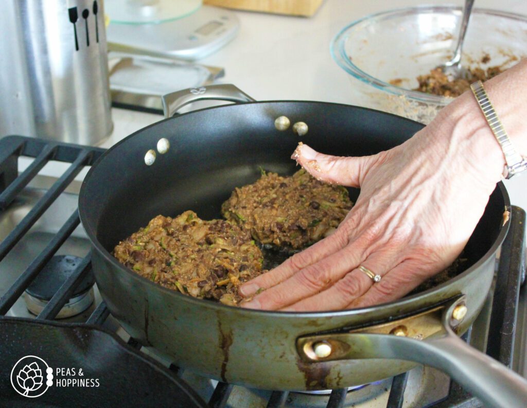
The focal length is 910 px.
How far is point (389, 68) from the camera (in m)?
0.996
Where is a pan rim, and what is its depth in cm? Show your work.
Location: (268, 312)
Edges: (78, 211), (483, 261)
Size in the image = √((483 - 78)² + (261 - 211)²) = 408 px
Actual size ≈ 24.3 cm
Distance = focal length × actual size / size in the image = 910 × 24.3 / 408 = 54.2 cm
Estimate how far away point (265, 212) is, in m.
0.746
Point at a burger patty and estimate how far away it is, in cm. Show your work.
Location: (193, 256)
Edges: (118, 244), (261, 266)
Size in the image = √((261 - 118)² + (266 - 244)²) = 145 px
Actual size ≈ 10.9 cm
Distance = focal length × actual size / size in the image = 910 × 10.9 / 145 = 68.4 cm
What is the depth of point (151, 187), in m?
0.742
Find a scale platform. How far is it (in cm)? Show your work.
Location: (180, 34)
Edges: (107, 39), (238, 29)
Size in the image = √((238 - 107)² + (39 - 29)²) = 131 px
Actual size ≈ 15.6 cm
Distance = focal length × actual size / size in the image = 910 × 15.6 / 131 = 108.4 cm
